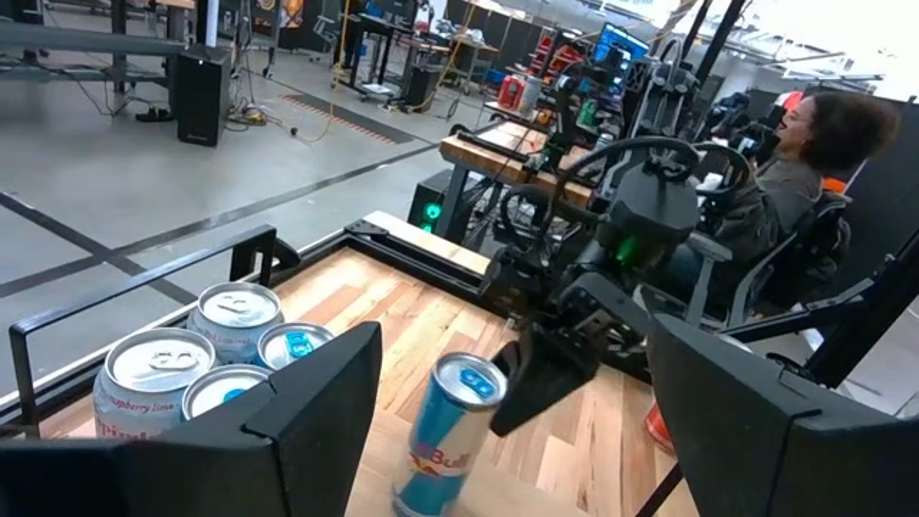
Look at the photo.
<question>How much should the hand move in the plane at right angles to the fingers to point right at the can at (161, 358)?
A) right by 19 cm and down by 9 cm
B) left by 19 cm and down by 9 cm
C) right by 19 cm and up by 9 cm
D) left by 19 cm and up by 9 cm</question>
<answer>B)</answer>
<question>How far forward must the end effector still travel before its fingertips come level with the can at (161, 358)?
A) 14 cm
B) 25 cm
C) 8 cm
D) 4 cm</question>
<answer>A)</answer>
